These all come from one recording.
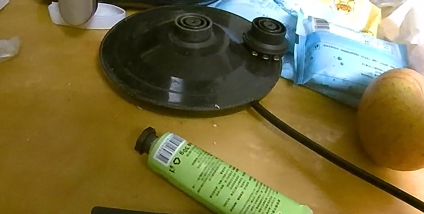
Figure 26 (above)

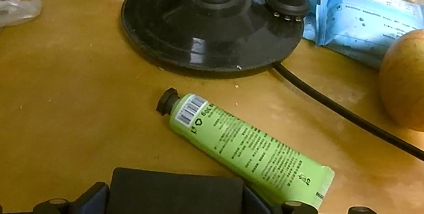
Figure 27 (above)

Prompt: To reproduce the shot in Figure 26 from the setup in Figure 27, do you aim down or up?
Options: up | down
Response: up

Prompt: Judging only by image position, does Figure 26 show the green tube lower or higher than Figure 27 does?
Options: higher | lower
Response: lower

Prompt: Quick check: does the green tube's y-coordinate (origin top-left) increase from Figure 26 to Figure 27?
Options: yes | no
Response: no

